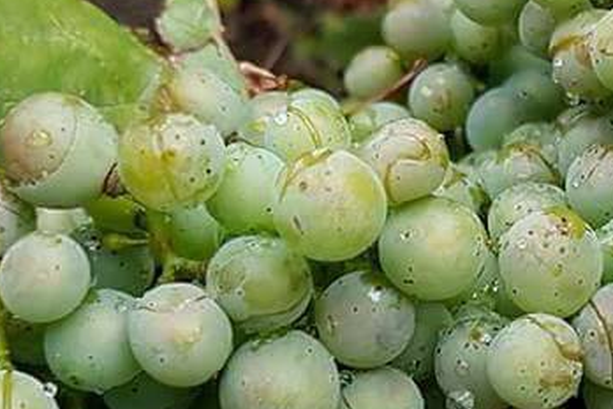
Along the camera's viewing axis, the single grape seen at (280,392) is 25.2 centimeters out.
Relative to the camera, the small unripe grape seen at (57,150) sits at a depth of 25.9 centimeters.
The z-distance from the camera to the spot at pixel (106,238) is 27.0 centimeters.
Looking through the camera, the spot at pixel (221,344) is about 25.2 centimeters away.
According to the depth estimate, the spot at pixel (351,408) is 26.0 centimeters from the camera.
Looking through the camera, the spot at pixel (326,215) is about 24.9 centimeters away.
